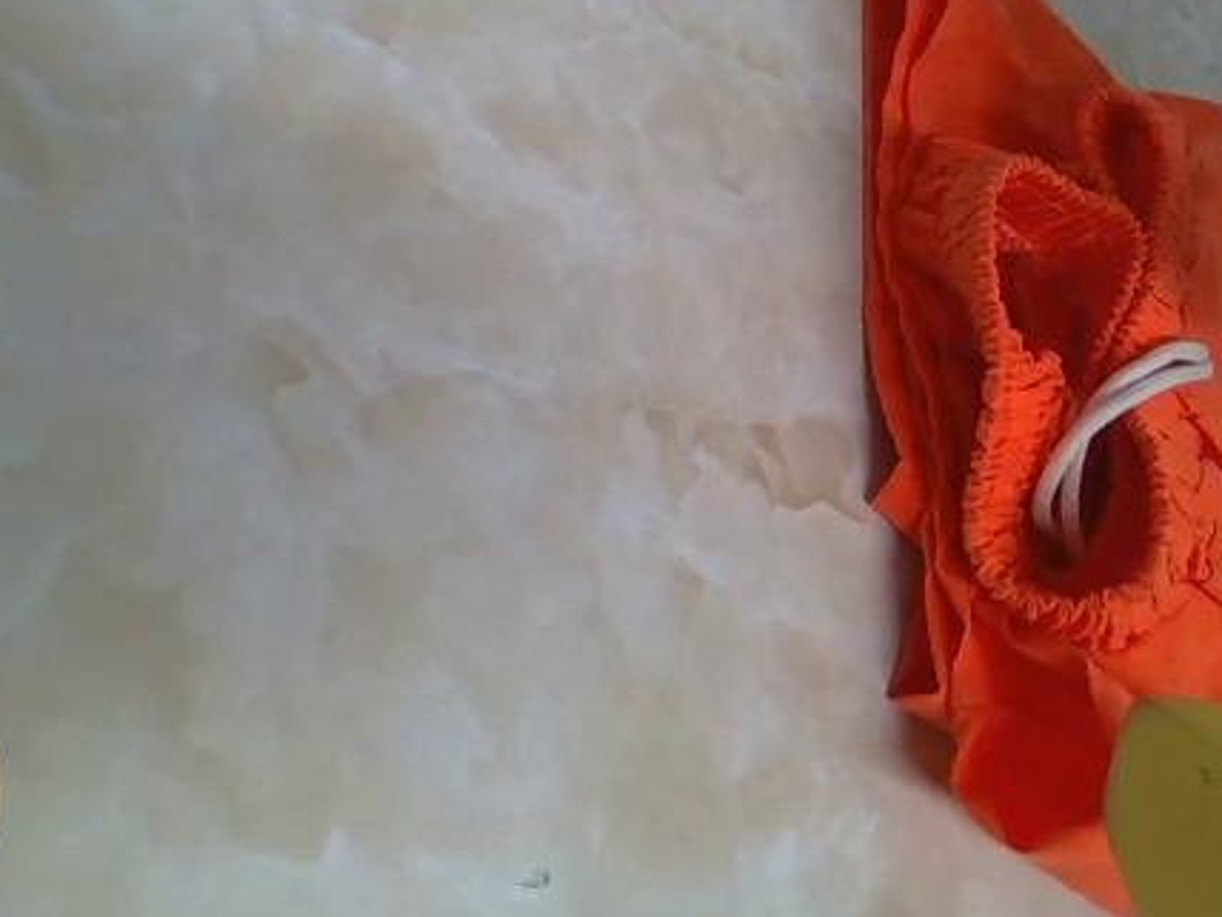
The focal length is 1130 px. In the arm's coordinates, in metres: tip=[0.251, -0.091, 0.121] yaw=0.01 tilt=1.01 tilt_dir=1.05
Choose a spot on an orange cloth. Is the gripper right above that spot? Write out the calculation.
Orange cloth: pixel (1069, 221)
Where the gripper would land: (108, 752)
Gap right in the picture ~ 0.221 m
Gap up in the picture ~ 0.140 m
Picture right, in the arm's axes = (cos(yaw), sin(yaw)) = (cos(0.01), sin(0.01)) = (1.000, 0.010)
Picture up, in the arm's axes = (-sin(yaw), cos(yaw)) = (-0.010, 1.000)
Move = gap right * picture right + gap up * picture up = 0.221 * (1.000, 0.010) + 0.140 * (-0.010, 1.000) = (0.220, 0.142) m
Target = tip + move = (0.251, -0.091) + (0.220, 0.142) = (0.471, 0.051) m
Length of the move = sqrt(0.220**2 + 0.142**2) = 0.262 m
Lined up (within 0.02 m)? 0.262 >= 0.02, so no
